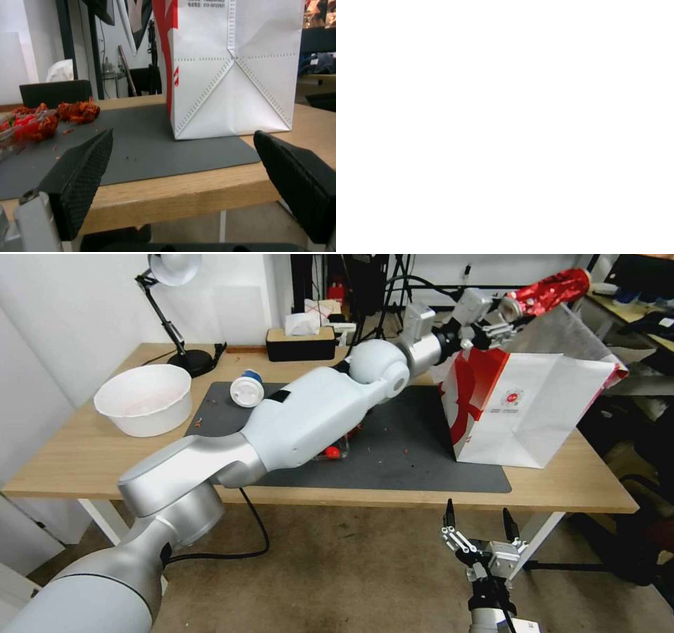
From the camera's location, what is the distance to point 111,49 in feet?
8.867

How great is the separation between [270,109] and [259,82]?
39 millimetres

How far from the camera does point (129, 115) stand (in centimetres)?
48.2

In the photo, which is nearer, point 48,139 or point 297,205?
point 297,205

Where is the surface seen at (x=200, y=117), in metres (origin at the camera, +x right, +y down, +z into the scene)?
(0.052, -0.010, 0.276)

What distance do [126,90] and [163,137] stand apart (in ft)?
8.013

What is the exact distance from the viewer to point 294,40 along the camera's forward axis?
25.5 centimetres

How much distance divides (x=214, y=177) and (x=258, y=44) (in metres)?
0.176

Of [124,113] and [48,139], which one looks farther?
[124,113]

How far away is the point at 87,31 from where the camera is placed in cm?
116.6

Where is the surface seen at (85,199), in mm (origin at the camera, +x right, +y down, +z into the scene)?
(-41, 27, 83)

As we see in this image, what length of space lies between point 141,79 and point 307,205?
9.187 feet

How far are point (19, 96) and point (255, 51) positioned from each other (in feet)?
2.971

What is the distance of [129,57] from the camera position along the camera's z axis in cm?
279.0

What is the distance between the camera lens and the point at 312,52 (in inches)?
43.17

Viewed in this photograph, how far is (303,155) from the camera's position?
0.280 ft

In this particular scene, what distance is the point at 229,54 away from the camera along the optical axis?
0.856 feet

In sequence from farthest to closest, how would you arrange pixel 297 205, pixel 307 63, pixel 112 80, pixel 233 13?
1. pixel 112 80
2. pixel 307 63
3. pixel 233 13
4. pixel 297 205

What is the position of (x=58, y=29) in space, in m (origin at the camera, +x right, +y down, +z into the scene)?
(-0.596, -0.394, 0.913)

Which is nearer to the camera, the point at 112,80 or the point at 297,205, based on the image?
the point at 297,205

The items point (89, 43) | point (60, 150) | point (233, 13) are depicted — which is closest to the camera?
point (233, 13)

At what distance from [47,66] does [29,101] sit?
217 millimetres

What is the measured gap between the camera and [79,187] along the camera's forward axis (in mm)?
79
